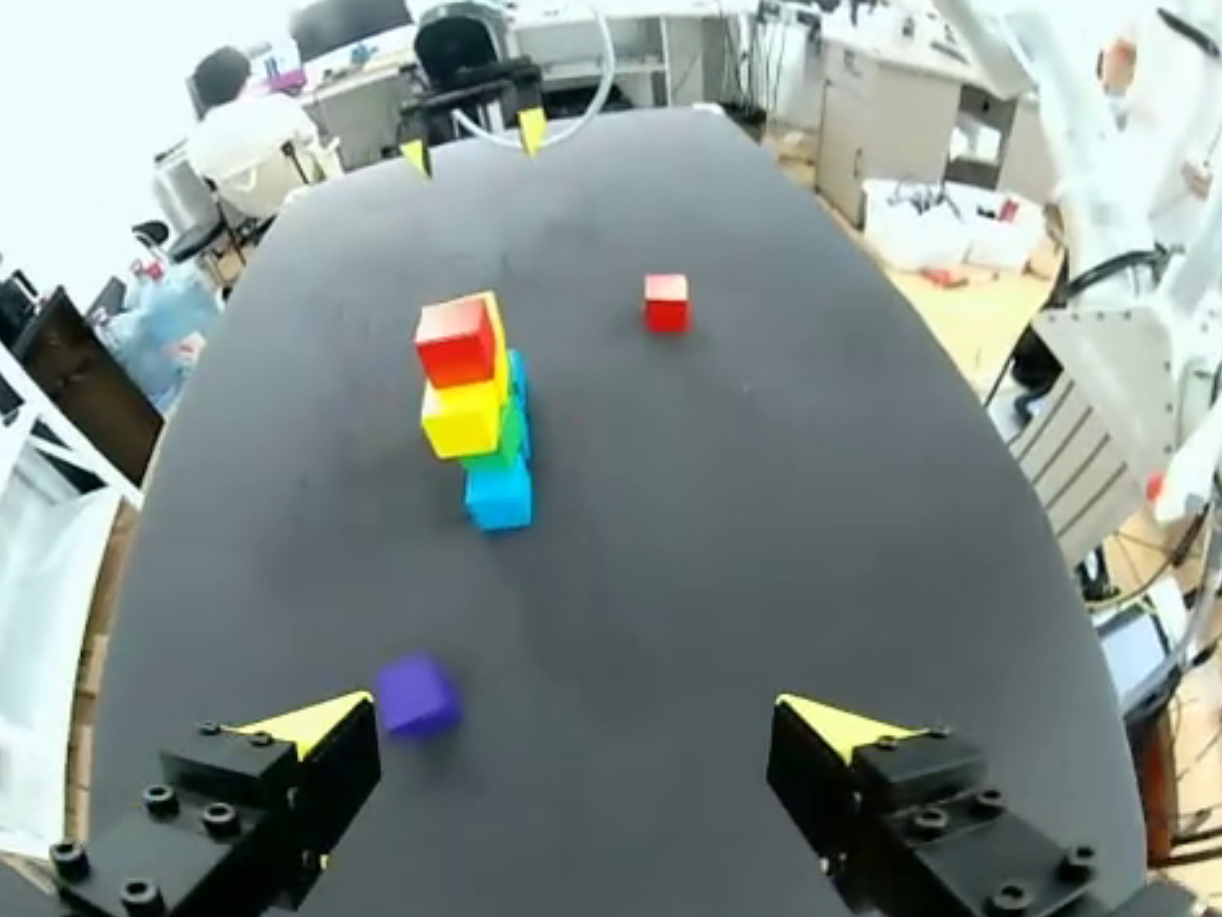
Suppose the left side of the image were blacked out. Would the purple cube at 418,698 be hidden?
Yes

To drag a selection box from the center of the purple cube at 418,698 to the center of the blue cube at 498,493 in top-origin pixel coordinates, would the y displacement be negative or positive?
Negative

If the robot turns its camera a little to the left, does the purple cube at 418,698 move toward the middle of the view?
Yes

